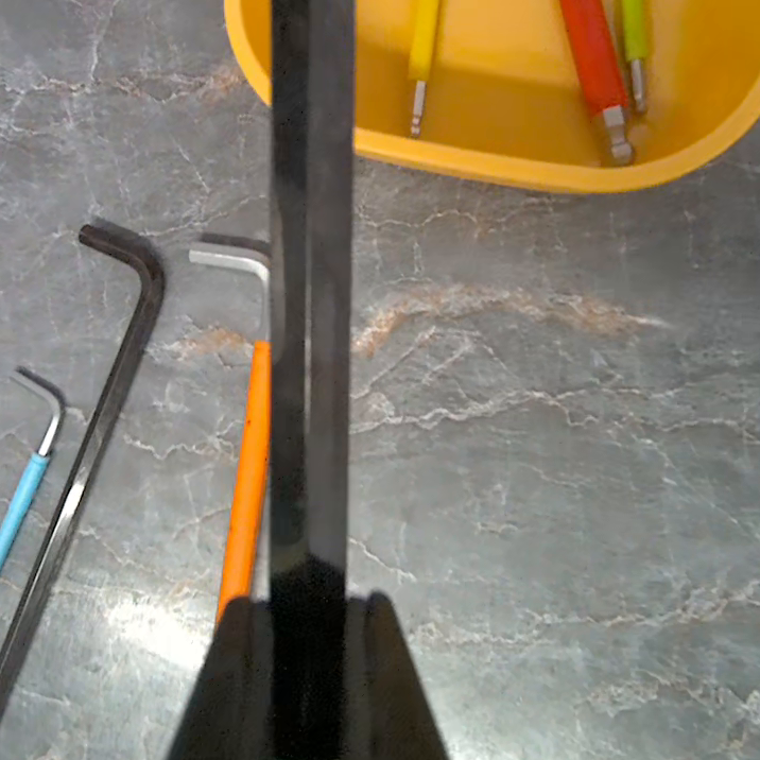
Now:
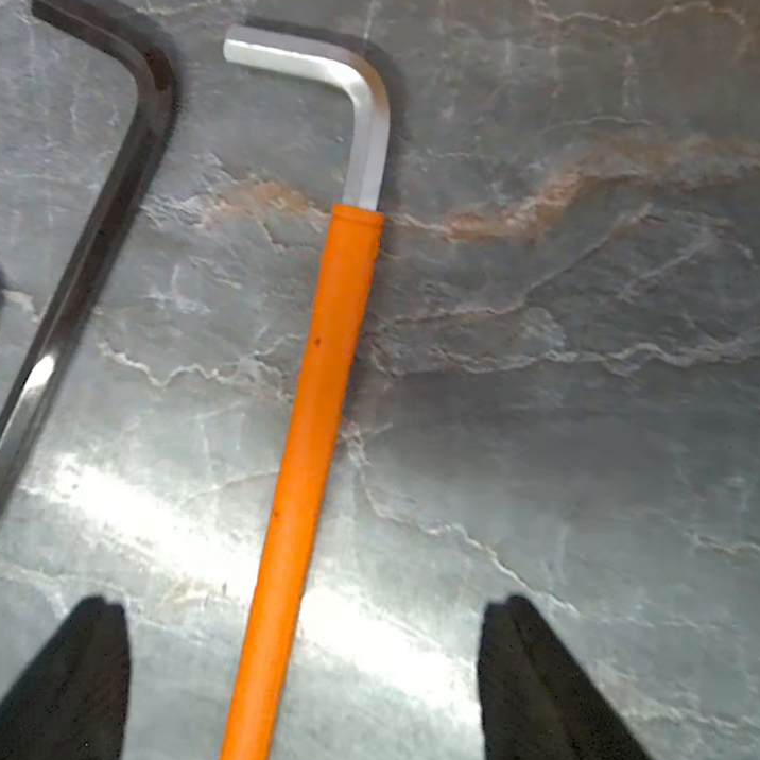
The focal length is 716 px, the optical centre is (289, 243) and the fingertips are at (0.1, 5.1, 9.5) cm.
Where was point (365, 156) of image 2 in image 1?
[274, 311]
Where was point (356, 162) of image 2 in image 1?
[269, 315]
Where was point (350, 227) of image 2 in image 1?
[267, 353]
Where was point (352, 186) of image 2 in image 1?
[268, 329]
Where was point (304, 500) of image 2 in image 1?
[249, 524]
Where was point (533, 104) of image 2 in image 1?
[365, 273]
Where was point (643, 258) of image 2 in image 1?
[434, 358]
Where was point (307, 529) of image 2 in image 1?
[251, 542]
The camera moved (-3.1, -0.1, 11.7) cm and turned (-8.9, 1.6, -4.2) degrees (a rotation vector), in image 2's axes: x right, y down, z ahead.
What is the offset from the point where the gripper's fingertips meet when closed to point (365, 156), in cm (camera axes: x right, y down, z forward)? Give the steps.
Match in image 1: (274, 311)
Lens distortion: small
Without the rotation = (274, 311) rotated by (8.9, -1.6, 4.2) degrees = (253, 198)
Shift in x = 253 − 365 = -112 px
Pixels from centre = 253 − 289 = -36 px
Depth = (focal length × move right − pixels from centre × move ahead) / shift = (716 × (-3.1) − (-36) × 11.7) / (-112) = (-2219.6 − (-421.2)) / (-112) = -1798.4 / (-112) = 16.1 cm
Right of the camera ≈ 1.7 cm
Down from the camera ≈ -1.8 cm
From the fingertips = (right, down, depth) − fingertips = (1.7, -1.8, 16.1) − (0.1, 5.1, 9.5) = (1.6, -6.9, 6.6) cm
Would closing now pinch that exact spot? no
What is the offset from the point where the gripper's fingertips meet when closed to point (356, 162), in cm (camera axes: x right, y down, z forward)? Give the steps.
Match in image 1: (269, 315)
Lens distortion: small
Without the rotation = (269, 315) rotated by (8.9, -1.6, 4.2) degrees = (248, 201)
Shift in x = 248 − 356 = -108 px
Pixels from centre = 248 − 289 = -41 px
Depth = (focal length × move right − pixels from centre × move ahead) / shift = (716 × (-3.1) − (-41) × 11.7) / (-108) = (-2219.6 − (-479.7)) / (-108) = -1739.9 / (-108) = 16.1 cm
Right of the camera = (x − centre x) × depth / focal length = (356 − 289) × 16.1 / 716 = 1.5 cm
Down from the camera = (y − centre y) × depth / focal length = (162 − 243) × 16.1 / 716 = -1.8 cm
From the fingertips = (right, down, depth) − fingertips = (1.5, -1.8, 16.1) − (0.1, 5.1, 9.5) = (1.4, -6.9, 6.6) cm
Would closing now pinch that exact spot? no
